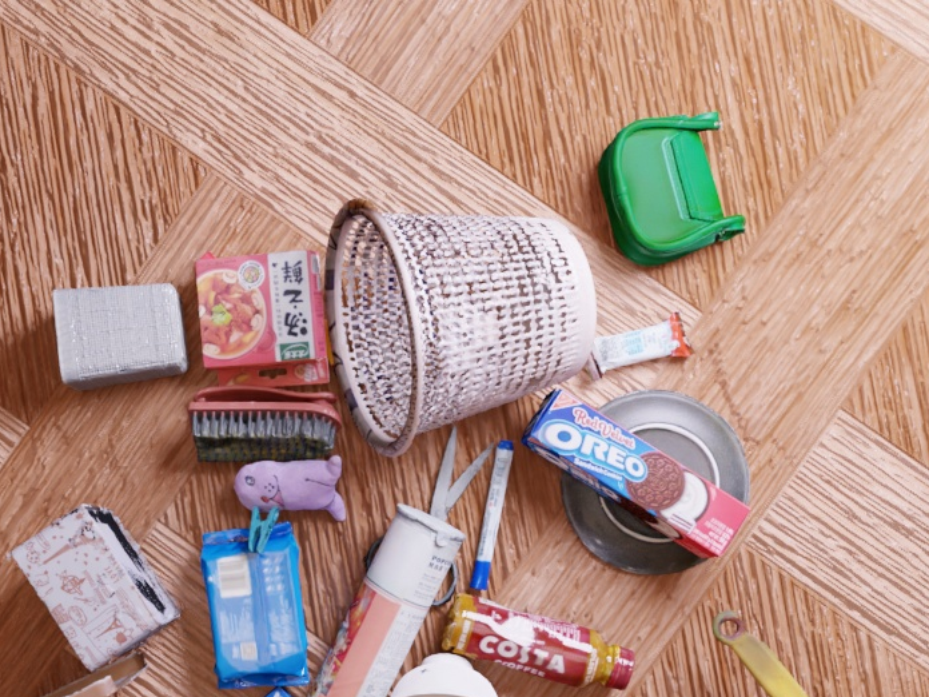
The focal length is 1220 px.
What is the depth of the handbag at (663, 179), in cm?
114.8
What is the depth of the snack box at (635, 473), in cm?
112.8
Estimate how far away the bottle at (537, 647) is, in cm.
115.3
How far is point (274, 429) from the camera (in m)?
1.145
